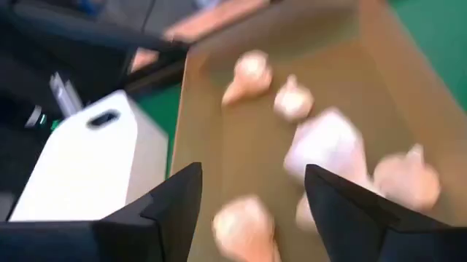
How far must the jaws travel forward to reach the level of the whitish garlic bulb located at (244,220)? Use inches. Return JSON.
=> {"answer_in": 1.6}
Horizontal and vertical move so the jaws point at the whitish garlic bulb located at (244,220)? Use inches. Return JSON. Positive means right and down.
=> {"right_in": -0.2, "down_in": 2.5}
